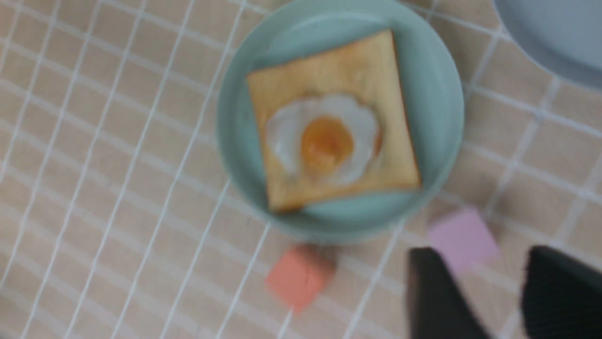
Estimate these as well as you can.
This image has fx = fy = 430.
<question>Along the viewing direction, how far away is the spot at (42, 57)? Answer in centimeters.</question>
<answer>About 42.4 centimeters from the camera.</answer>
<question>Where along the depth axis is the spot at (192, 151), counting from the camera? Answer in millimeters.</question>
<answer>371 millimeters or so.</answer>
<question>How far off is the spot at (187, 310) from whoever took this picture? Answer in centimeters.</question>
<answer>That's 37.7 centimeters.</answer>
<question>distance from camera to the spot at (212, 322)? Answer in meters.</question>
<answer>Around 0.370 meters.</answer>
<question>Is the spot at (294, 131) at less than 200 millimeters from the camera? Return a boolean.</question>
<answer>false</answer>
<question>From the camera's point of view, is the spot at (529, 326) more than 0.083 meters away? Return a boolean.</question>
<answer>true</answer>
